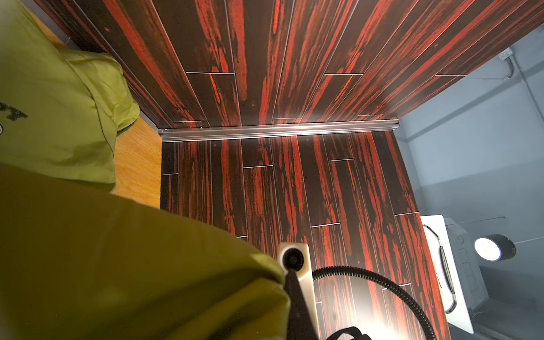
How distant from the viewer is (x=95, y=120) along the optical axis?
28.0 cm

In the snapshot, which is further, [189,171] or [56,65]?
[189,171]

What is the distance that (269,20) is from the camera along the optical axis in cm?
34.2

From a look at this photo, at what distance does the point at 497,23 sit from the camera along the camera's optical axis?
0.400 metres

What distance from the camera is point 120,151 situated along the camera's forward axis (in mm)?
421

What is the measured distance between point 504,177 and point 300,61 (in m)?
2.741

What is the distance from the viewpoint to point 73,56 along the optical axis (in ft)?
0.940

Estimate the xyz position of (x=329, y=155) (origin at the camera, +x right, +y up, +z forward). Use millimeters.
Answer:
(195, 67, 764)

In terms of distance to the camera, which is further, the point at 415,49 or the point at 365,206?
the point at 365,206

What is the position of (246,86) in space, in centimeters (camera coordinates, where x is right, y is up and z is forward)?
(-9.1, 21.5, 50.1)

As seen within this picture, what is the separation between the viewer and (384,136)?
824 millimetres

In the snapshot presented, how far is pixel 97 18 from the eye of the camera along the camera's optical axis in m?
0.311

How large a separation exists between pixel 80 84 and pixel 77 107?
0.107 ft

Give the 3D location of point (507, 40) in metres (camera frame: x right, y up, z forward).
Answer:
(0.532, 0.296, 0.447)

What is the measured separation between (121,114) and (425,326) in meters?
0.548

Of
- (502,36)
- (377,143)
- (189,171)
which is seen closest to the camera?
(502,36)

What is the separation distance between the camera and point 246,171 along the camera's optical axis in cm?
70.2

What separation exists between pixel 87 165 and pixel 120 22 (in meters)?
0.233

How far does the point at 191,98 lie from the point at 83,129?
0.974ft

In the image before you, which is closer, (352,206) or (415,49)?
(415,49)

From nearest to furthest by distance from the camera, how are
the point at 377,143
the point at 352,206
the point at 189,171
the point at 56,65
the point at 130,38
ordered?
1. the point at 56,65
2. the point at 130,38
3. the point at 189,171
4. the point at 352,206
5. the point at 377,143

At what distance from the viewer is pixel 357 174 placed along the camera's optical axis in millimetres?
760

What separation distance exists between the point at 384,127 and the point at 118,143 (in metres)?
0.901
